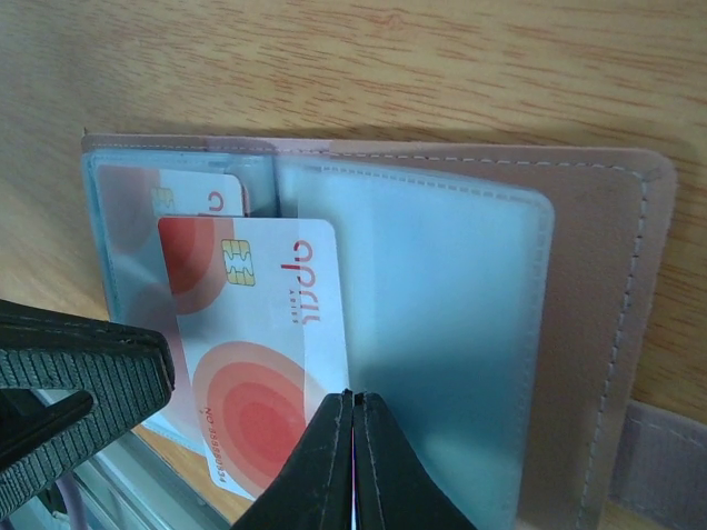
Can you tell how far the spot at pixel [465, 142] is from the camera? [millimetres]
77 millimetres
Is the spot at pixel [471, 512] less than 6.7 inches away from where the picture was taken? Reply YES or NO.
YES
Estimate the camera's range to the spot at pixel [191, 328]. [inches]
4.6 inches
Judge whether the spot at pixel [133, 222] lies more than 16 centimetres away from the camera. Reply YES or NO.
NO
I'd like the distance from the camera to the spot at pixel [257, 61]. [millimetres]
98 millimetres
